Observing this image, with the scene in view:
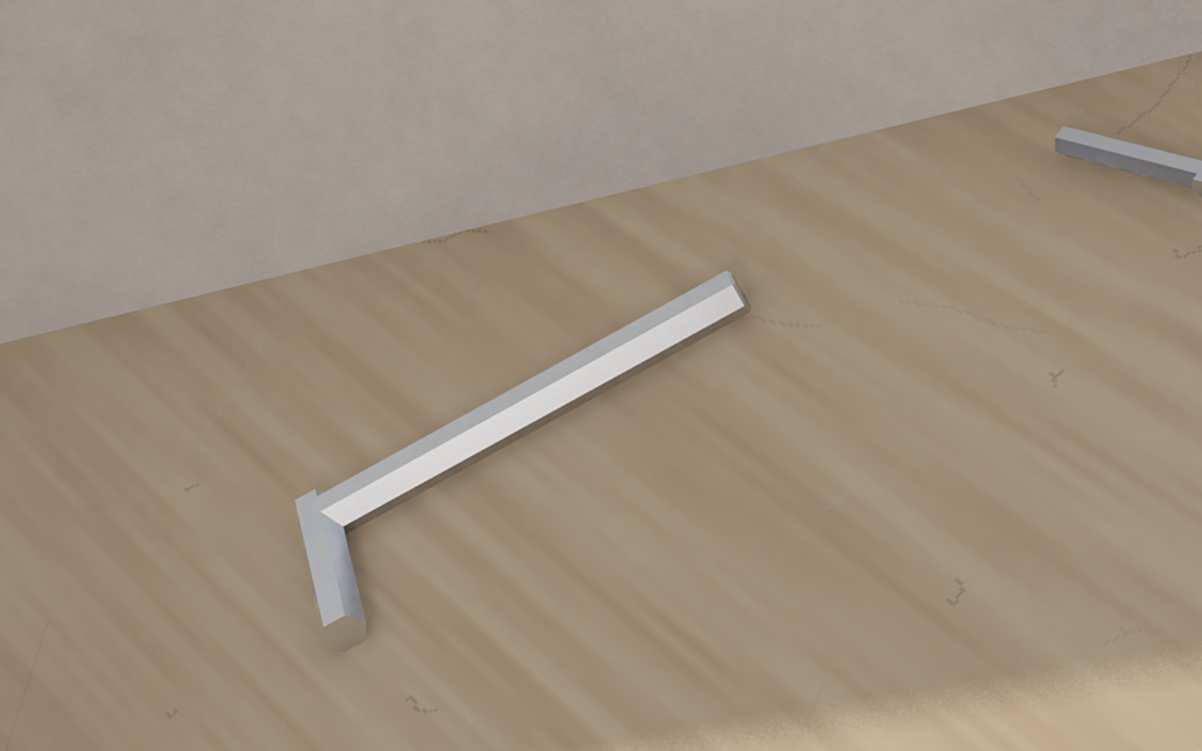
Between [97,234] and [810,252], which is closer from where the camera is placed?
[810,252]

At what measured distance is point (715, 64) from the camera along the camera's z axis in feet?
1.868

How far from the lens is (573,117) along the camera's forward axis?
584mm

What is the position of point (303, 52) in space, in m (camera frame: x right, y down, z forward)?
(-0.049, -0.054, 0.582)

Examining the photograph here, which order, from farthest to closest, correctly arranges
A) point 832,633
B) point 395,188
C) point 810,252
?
1. point 395,188
2. point 810,252
3. point 832,633

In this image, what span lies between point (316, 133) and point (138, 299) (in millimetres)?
60

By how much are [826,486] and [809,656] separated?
0.032m

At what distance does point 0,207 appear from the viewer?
624mm

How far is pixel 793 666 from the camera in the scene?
0.503 m

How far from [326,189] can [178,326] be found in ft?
0.142

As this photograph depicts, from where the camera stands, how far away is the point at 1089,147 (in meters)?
0.541

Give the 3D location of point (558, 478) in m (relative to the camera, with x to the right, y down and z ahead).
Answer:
(-0.007, 0.016, 0.554)

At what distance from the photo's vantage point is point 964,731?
48.0cm

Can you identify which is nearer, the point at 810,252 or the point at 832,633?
the point at 832,633

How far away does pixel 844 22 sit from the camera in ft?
1.830

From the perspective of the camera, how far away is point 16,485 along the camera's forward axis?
62.1 centimetres

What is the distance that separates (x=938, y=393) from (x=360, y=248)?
13.2 cm
